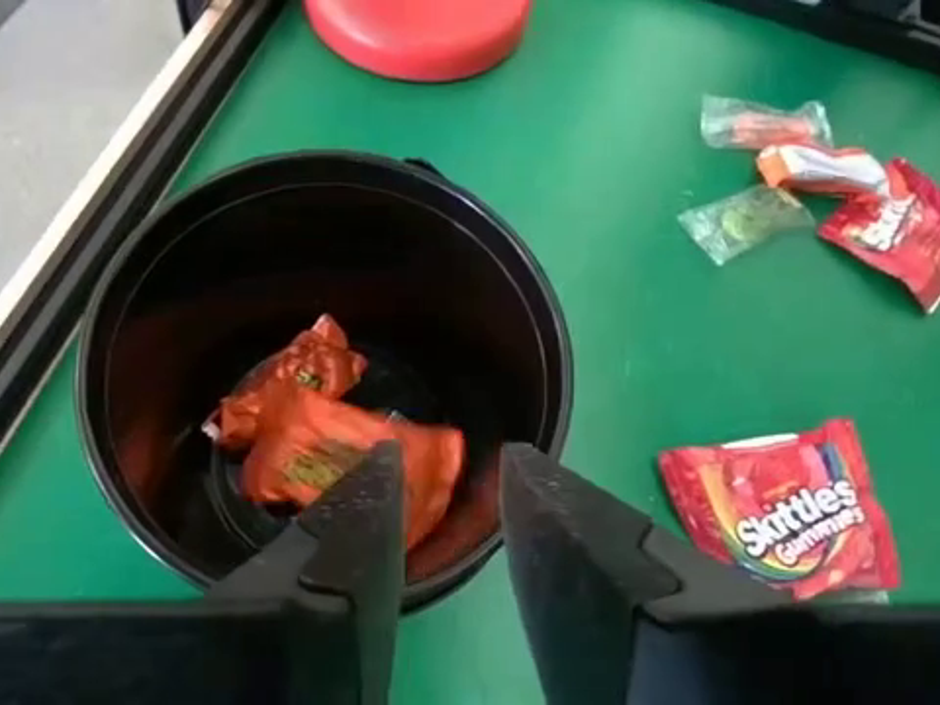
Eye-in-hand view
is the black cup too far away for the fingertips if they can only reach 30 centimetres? No
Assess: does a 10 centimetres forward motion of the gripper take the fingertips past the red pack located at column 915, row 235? No
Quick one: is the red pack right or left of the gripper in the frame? right
